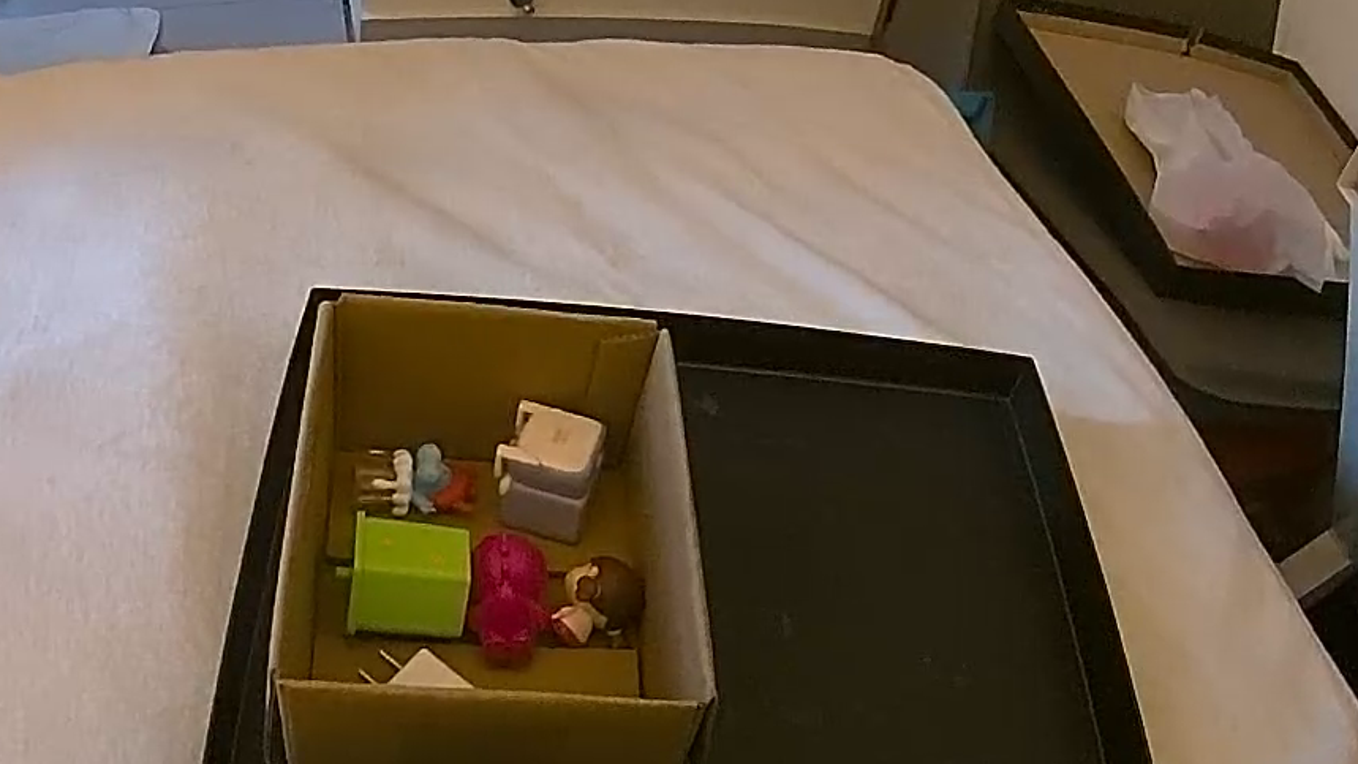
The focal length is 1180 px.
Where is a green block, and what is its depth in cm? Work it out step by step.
Pixel: (411, 567)
Edges: (354, 573), (468, 584)
Size in pixels = sqrt((468 - 354)^2 + (584 - 573)^2) = 115 px
True size: about 4.4 cm
Distance = focal length * true size / size in pixels = 1180 * 4.4 / 115 = 45.1 cm
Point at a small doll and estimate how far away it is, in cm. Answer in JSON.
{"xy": [604, 589], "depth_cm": 47.6}
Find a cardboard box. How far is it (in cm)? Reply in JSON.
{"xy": [596, 731], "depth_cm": 38.1}
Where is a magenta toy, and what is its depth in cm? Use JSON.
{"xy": [508, 567], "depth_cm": 47.3}
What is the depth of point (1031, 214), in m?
0.770
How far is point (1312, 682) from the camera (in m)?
0.520
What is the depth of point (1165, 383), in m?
0.668
